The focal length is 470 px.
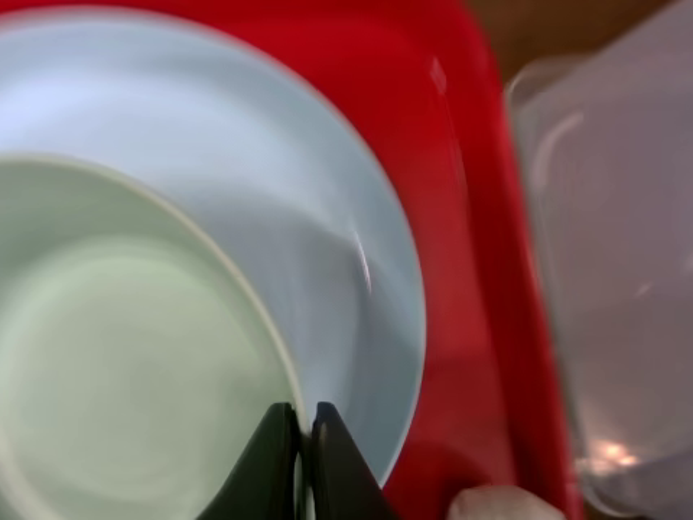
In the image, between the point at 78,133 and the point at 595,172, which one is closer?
the point at 78,133

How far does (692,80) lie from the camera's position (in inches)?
9.07

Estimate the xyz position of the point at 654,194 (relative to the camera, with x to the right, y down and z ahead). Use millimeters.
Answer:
(139, -30, 223)

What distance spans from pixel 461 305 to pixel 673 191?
0.122 meters

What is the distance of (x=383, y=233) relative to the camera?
16.4cm

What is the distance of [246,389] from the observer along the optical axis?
14.6cm

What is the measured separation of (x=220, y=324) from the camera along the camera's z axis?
0.148 m

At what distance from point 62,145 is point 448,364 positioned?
0.516 ft

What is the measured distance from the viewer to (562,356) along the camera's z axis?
0.642 feet

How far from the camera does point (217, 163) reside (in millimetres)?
156

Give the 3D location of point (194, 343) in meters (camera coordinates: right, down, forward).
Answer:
(-0.049, 0.026, 0.146)

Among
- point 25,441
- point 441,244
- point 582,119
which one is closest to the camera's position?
point 25,441

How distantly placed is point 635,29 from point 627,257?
4.22 inches

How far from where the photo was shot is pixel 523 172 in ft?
0.653

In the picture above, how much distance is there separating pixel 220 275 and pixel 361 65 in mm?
96

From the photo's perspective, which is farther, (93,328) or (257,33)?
(257,33)

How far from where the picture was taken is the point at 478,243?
7.51 inches
